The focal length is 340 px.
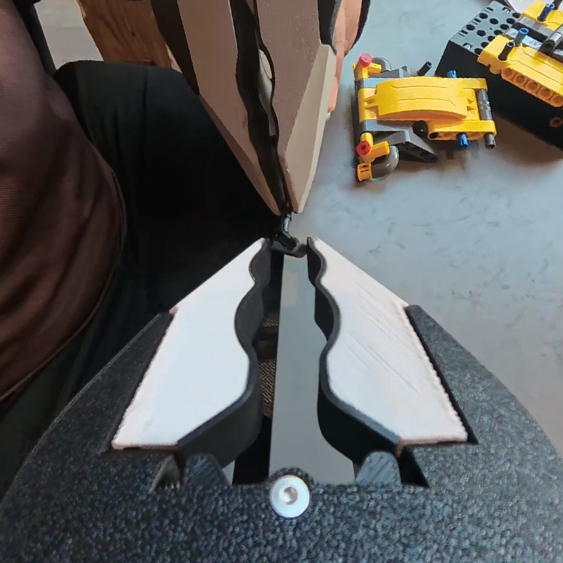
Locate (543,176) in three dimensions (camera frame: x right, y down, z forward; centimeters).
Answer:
(16.3, -6.5, 20.5)

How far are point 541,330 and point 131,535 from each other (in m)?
0.198

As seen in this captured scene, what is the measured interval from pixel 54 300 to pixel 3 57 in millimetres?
159

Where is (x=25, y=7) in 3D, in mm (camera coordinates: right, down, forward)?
(-262, -283, 360)

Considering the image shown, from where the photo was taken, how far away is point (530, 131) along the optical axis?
217 millimetres

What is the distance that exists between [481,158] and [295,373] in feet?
0.581

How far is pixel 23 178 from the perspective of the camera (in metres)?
0.223

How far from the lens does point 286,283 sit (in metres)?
0.183

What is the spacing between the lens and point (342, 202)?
200 mm

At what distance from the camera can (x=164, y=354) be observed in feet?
0.271

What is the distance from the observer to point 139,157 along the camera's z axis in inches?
13.91

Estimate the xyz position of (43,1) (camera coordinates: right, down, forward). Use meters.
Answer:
(-0.899, -1.065, 1.326)

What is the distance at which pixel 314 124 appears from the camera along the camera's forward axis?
0.138 m

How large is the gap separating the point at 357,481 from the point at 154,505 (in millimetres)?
32

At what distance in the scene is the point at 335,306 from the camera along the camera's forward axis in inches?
3.81

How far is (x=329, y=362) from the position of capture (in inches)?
3.12
